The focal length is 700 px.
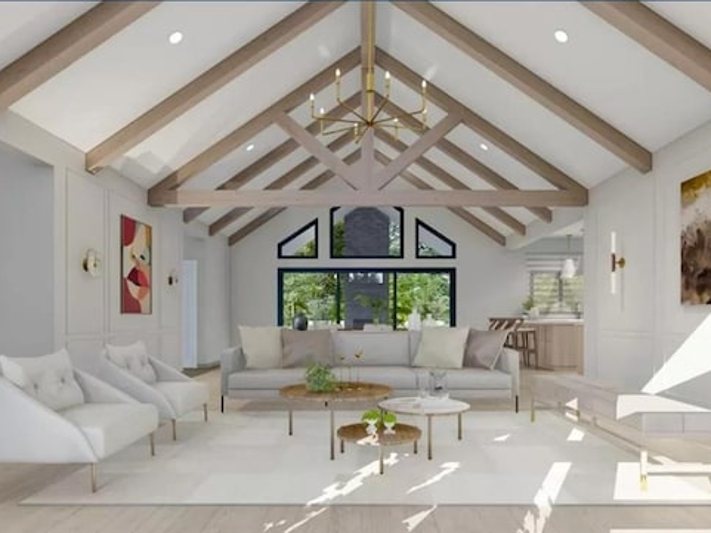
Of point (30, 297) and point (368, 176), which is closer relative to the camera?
point (30, 297)

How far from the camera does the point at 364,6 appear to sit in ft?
20.9

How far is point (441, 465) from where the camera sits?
4.30 meters

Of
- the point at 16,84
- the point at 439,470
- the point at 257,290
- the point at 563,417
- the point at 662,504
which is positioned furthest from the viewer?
the point at 257,290

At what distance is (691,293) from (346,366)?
3206mm

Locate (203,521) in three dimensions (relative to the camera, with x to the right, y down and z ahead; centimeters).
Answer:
(-69, 116, 319)

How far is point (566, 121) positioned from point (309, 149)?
296 cm

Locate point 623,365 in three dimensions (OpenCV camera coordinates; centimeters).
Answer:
(290, 107, 757)

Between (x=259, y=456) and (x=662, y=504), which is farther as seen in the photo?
(x=259, y=456)

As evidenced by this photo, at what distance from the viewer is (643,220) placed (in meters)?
7.10

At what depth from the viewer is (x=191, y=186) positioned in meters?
9.34

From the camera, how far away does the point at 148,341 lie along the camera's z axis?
29.1 ft

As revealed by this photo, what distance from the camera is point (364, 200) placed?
8288 millimetres

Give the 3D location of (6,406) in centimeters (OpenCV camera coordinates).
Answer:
(-184, 74, 373)

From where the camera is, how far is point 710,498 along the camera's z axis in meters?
3.48

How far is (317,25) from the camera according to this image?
22.5 ft

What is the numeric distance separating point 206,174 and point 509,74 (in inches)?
171

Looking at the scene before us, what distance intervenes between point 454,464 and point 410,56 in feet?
15.6

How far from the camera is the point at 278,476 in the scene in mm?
4026

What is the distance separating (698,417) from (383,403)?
81.1 inches

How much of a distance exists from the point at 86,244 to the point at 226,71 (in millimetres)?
2212

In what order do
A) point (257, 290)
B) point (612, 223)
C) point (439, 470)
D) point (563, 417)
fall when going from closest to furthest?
point (439, 470)
point (563, 417)
point (612, 223)
point (257, 290)

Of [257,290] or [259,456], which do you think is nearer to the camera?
[259,456]
